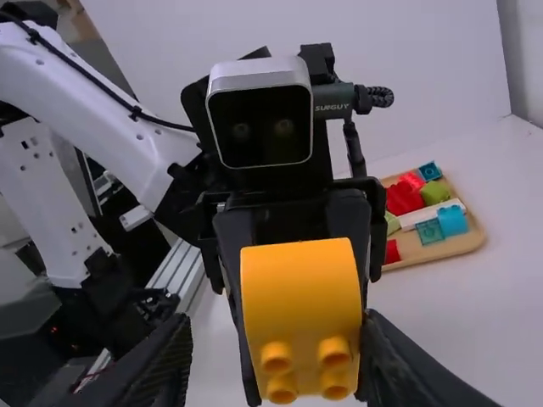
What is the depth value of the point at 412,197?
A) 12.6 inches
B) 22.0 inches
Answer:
B) 22.0 inches
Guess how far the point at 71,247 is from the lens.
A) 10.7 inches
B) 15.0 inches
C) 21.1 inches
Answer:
B) 15.0 inches
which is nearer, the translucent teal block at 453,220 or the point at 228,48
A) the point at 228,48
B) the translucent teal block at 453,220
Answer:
B) the translucent teal block at 453,220
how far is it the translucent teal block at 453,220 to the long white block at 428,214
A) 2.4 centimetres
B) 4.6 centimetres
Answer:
B) 4.6 centimetres
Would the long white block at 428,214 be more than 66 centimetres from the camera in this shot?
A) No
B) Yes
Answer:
A) No
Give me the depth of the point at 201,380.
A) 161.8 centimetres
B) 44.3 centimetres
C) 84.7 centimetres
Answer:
B) 44.3 centimetres
